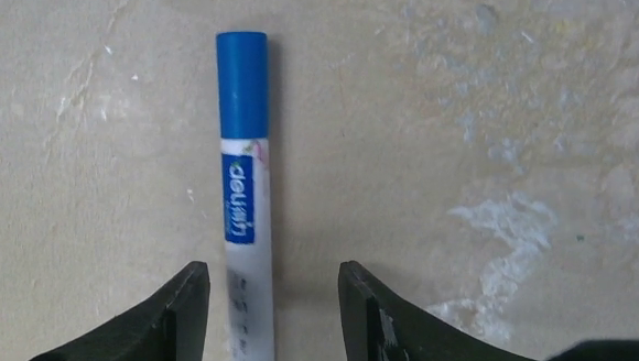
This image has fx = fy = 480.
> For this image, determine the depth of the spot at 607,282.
It's roughly 160 mm from the lens.
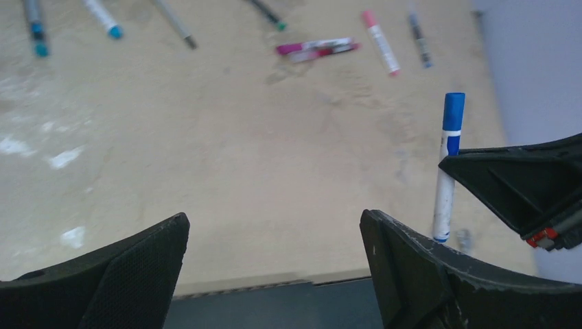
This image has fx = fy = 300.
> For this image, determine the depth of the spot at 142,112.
It's roughly 300 mm from the lens.
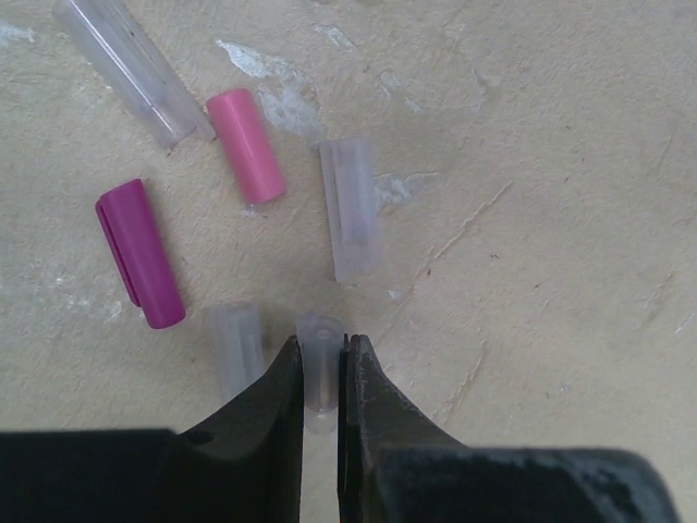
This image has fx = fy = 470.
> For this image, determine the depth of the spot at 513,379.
It's roughly 176 mm from the lens.
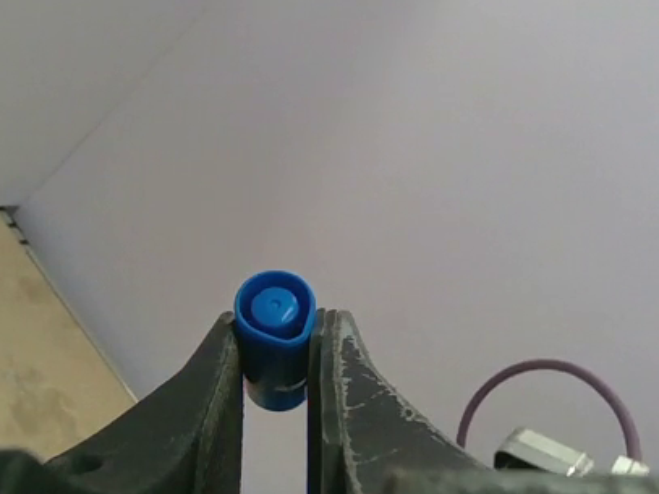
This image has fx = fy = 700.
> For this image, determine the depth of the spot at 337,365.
It's roughly 118 mm from the lens.
